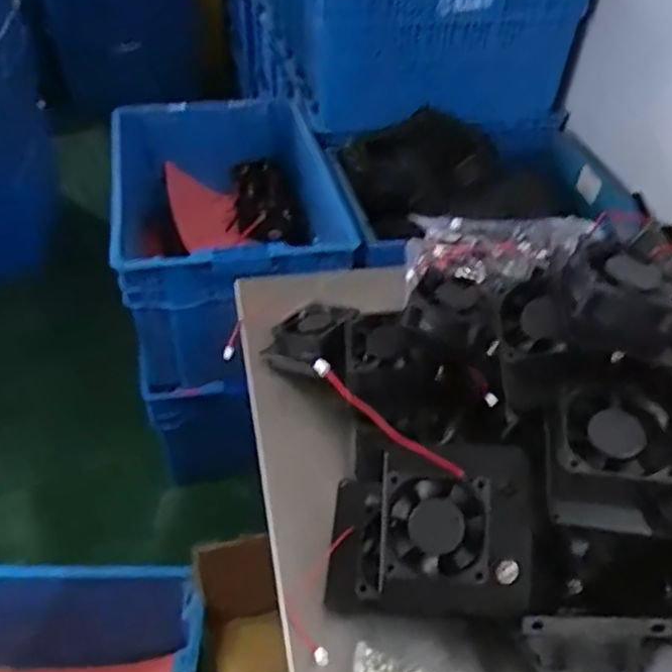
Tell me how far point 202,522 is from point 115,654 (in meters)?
0.35

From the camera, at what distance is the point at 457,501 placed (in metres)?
0.40

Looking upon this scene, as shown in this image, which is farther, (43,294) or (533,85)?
(43,294)

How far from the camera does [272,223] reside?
1.39 m

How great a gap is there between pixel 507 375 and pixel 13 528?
4.334ft

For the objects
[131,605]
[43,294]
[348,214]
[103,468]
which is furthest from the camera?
[43,294]

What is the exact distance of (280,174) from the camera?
147.2 centimetres

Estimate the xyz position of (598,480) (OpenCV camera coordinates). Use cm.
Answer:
(14.9, 8.2, 37.8)

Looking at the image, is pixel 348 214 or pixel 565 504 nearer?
pixel 565 504

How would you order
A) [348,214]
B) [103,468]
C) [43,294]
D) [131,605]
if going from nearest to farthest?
[131,605], [348,214], [103,468], [43,294]

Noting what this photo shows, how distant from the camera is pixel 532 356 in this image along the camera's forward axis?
0.43 meters

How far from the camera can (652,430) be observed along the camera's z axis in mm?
384

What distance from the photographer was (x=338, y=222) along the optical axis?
4.259ft

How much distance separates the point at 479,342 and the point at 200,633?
0.66 m

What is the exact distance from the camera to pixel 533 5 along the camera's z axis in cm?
128.9

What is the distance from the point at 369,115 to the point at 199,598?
3.389 ft

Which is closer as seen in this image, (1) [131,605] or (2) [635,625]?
(2) [635,625]

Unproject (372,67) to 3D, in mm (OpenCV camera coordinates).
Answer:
(74, -538, 1359)

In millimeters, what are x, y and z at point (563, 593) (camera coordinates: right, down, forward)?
(143, 162, 417)

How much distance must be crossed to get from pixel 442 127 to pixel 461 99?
131mm

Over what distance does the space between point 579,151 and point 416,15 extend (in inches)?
16.19

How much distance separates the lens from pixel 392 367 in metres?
0.51

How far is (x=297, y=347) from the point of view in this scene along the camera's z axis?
59.2 cm
